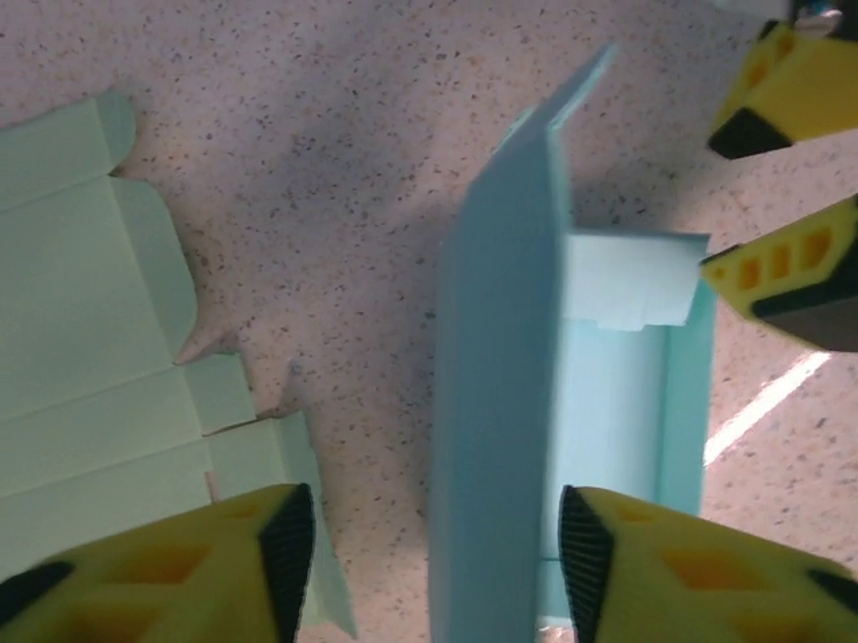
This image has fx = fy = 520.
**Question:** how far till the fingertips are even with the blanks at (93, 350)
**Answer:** ~16.3 cm

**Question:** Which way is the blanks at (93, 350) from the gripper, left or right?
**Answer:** left

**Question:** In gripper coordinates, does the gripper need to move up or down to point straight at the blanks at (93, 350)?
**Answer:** down

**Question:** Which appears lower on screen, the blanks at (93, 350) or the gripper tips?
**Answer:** the gripper tips

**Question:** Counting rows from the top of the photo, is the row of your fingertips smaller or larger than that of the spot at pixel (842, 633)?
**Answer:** smaller

